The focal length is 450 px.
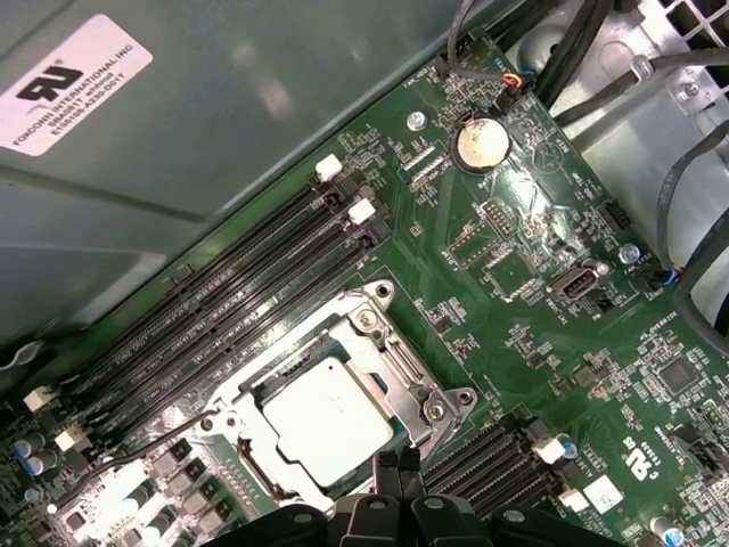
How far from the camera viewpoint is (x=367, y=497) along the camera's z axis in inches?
4.32

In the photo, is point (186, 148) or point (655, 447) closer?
point (186, 148)

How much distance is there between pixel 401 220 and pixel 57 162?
12.1 centimetres

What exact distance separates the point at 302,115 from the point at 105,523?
19.1 cm

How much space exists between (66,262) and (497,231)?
0.497 feet

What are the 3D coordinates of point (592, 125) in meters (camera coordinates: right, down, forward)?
(0.099, -0.067, 0.193)

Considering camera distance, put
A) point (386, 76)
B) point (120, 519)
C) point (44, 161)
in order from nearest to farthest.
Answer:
point (44, 161) → point (386, 76) → point (120, 519)

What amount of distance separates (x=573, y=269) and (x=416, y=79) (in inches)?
3.91

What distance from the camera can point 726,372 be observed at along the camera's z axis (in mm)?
180

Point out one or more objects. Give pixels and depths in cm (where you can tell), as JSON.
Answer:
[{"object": "thin wire lever", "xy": [138, 454]}, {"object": "round coin battery", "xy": [481, 143], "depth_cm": 17.6}, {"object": "cover", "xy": [401, 368], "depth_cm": 18.0}, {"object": "green board", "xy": [535, 342], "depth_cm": 18.3}, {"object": "chip", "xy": [329, 423], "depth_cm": 17.9}]

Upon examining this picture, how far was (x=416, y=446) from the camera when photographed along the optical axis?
0.18 metres

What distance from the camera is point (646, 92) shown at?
19.1 centimetres

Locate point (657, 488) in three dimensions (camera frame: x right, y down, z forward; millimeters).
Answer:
(121, 86, 183)

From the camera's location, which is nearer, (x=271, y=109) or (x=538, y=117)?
(x=271, y=109)

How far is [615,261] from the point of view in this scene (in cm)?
18.1

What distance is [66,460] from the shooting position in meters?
0.19

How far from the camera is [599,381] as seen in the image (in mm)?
183

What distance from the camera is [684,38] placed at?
181 mm
